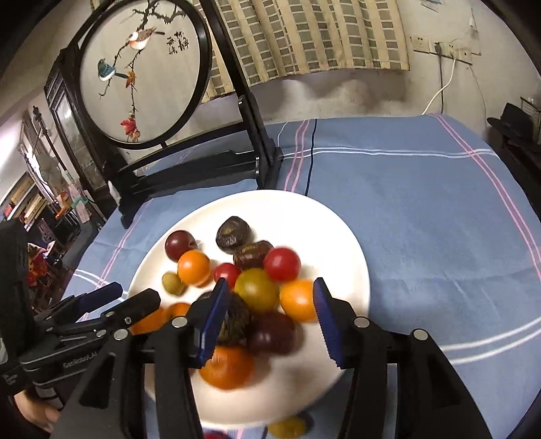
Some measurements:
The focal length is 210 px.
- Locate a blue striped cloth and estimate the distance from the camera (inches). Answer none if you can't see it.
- x=439, y=216, 7.5 inches
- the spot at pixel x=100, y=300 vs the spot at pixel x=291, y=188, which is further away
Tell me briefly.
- Looks like the spot at pixel x=291, y=188.
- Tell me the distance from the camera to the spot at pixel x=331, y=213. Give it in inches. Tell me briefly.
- Somewhere near 7.8 inches.
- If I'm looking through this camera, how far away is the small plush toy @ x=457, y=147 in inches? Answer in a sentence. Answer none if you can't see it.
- none
